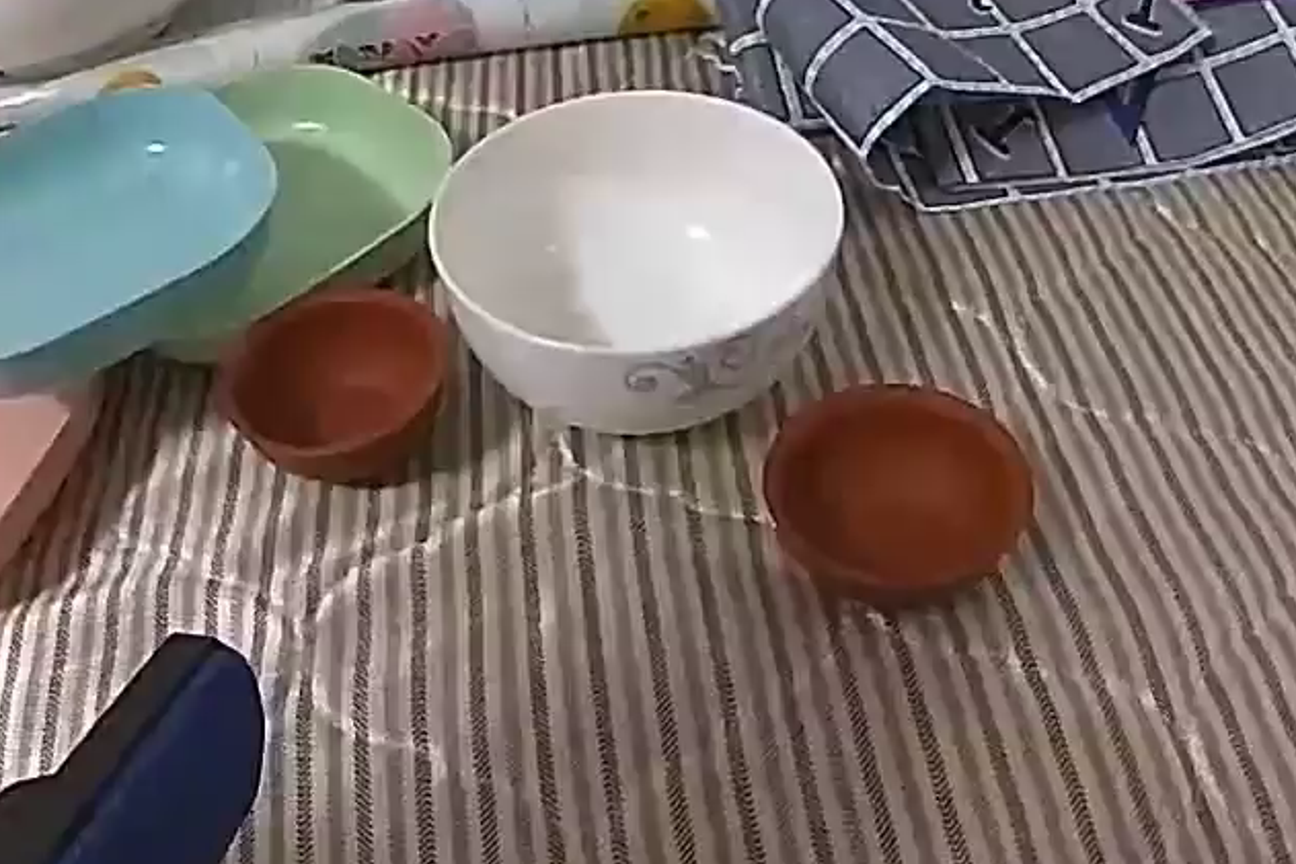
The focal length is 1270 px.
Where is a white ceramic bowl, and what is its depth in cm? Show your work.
Position in the image: (633, 255)
Opposite edges: (436, 263), (832, 263)
Size in the image = 832 - 436 = 396 px
Physical size ≈ 11.7 cm
Distance = focal length * physical size / size in the image = 1270 * 11.7 / 396 = 37.5 cm
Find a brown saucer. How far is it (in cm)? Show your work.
Position in the image: (896, 487)
Opposite edges: (773, 523), (1026, 460)
Size in the image = sqrt((1026 - 773)^2 + (523 - 460)^2) = 261 px
Physical size ≈ 7.1 cm
Distance = focal length * physical size / size in the image = 1270 * 7.1 / 261 = 34.5 cm
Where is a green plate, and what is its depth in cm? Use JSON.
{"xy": [360, 154], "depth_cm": 47.6}
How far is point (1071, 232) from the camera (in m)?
0.457
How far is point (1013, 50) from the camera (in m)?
0.490
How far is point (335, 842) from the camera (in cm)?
27.7
